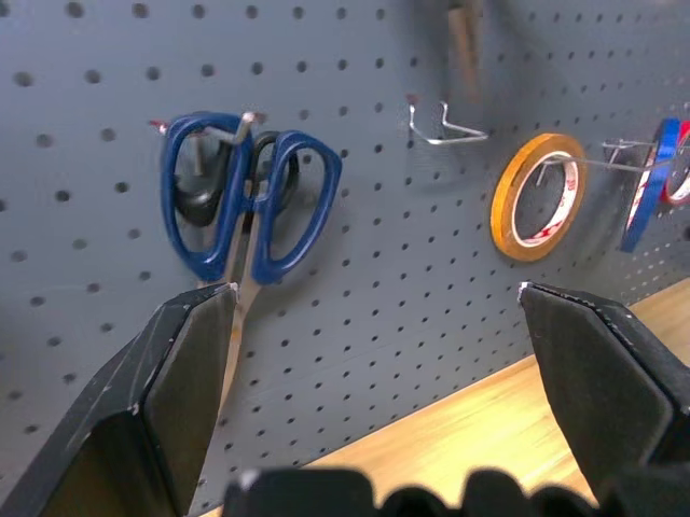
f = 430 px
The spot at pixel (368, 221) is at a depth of 28.0 centimeters.
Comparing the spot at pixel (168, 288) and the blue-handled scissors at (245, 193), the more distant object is the spot at pixel (168, 288).
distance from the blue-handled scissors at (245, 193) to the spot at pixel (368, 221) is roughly 10.7 centimeters
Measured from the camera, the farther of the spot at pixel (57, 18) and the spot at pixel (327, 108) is the spot at pixel (327, 108).
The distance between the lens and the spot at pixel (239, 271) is 21.6 centimeters.
